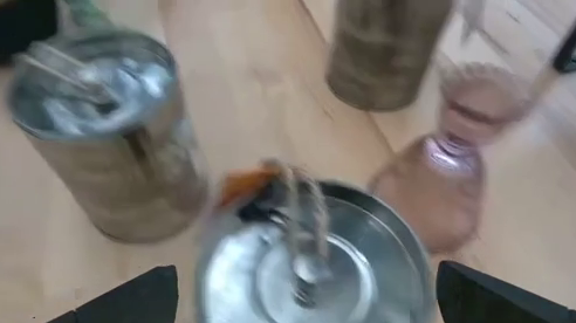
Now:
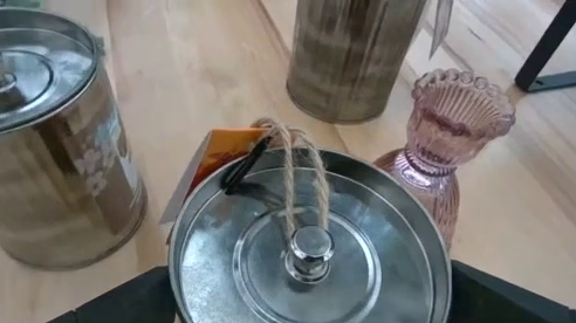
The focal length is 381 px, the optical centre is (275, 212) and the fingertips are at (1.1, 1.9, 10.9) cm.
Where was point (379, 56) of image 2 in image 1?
[412, 49]
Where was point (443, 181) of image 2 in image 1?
[469, 162]
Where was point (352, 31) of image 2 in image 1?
[387, 26]
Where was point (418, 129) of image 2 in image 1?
[444, 117]
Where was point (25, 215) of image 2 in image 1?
[114, 199]
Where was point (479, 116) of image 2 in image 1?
[499, 103]
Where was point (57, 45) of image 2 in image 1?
[140, 57]
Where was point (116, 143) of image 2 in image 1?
[188, 138]
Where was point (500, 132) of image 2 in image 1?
[517, 117]
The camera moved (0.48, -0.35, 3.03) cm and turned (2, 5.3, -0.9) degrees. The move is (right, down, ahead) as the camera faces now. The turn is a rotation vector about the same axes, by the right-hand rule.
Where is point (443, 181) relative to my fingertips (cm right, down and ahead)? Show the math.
Same point in image 1: (469, 162)
Lens distortion: small
With the camera's turn undone = (469, 162) rotated by (-2, -5.3, 0.9) degrees = (426, 180)
Shift in x = 426 - 443 = -17 px
Pixels from centre = 426 - 275 = 151 px
Depth = (focal length * move right - pixels from centre * move ahead) / shift = (381 * 0.48 - 151 * 3.03) / (-17) = (182.88 - 457.53) / (-17) = -274.65 / (-17) = 16.2 cm
Right of the camera = (x - centre x) * depth / focal length = (443 - 275) * 16.2 / 381 = 7.1 cm
Down from the camera = (y - centre y) * depth / focal length = (181 - 212) * 16.2 / 381 = -1.3 cm
Offset = (right, down, depth) - fingertips = (7.1, -1.3, 16.2) - (1.1, 1.9, 10.9) = (6.0, -3.2, 5.3) cm
Is that point where the fingertips would close? no
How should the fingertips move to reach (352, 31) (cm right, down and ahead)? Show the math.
Same point in image 1: (387, 26)
Lens distortion: small
With the camera's turn undone = (387, 26) rotated by (-2, -5.3, 0.9) degrees = (351, 48)
Shift in y = 48 - 31 = 17 px
Pixels from centre = 48 - 212 = -164 px
Depth = (focal length * move down - pixels from centre * move ahead) / shift = (381 * (-0.35) - (-164) * 3.03) / 17 = (-133.35 - (-496.92)) / 17 = 363.57 / 17 = 21.4 cm
Right of the camera ≈ 4.4 cm
Down from the camera ≈ -10.3 cm
Offset = (right, down, depth) - fingertips = (4.4, -10.3, 21.4) - (1.1, 1.9, 10.9) = (3.3, -12.2, 10.5) cm
Is that point where the fingertips would close? no
